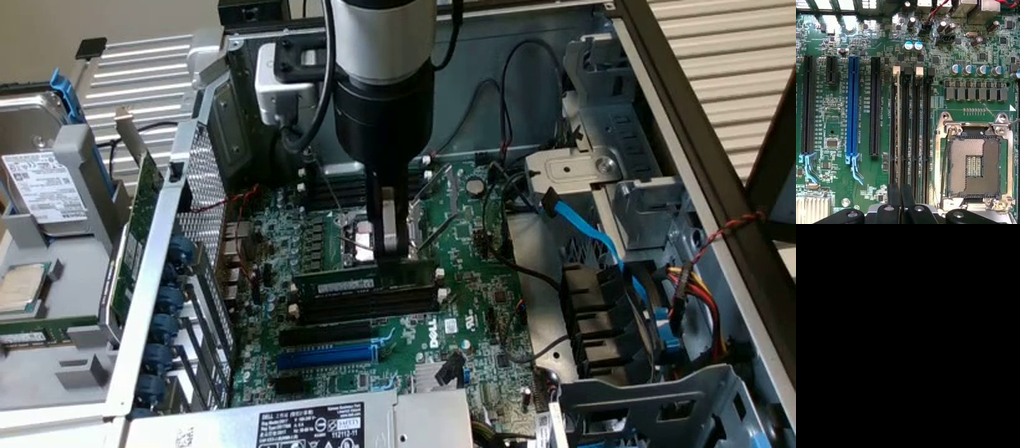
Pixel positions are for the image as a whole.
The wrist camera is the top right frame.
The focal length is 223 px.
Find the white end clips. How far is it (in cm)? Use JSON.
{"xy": [897, 70], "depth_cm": 19.5}
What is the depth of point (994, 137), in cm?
21.3
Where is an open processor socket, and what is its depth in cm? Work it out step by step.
Location: (975, 164)
Endpoints: (973, 207), (974, 121)
Apparent size = √((974 - 973)² + (207 - 121)²) = 86 px
True size ≈ 8.1 cm
Depth = focal length · true size / apparent size = 223 · 8.1 / 86 = 21.0 cm
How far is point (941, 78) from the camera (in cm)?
21.5
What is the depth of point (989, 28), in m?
0.21
